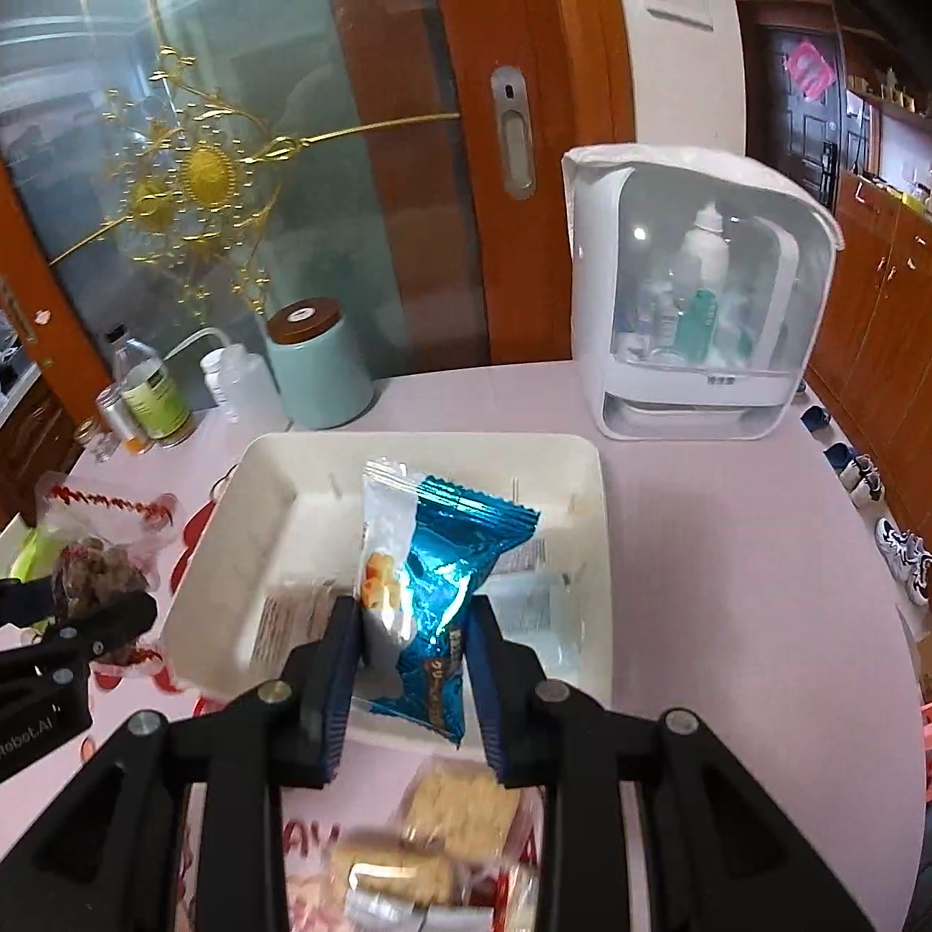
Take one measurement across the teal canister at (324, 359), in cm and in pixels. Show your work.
Real size ≈ 10.4 cm
Opposite edges: (275, 379), (358, 347)
Size in the image = √((358 − 275)² + (379 − 347)²) = 89 px
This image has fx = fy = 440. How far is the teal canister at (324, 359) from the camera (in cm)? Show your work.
Depth = focal length × real size / size in the image = 440 × 10.4 / 89 = 51.4 cm
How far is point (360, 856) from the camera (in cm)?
21.7
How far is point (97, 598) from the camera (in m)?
0.142
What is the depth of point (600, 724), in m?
0.065
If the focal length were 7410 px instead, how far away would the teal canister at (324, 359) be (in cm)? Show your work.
Depth = focal length × real size / size in the image = 7410 × 10.4 / 89 = 865.9 cm
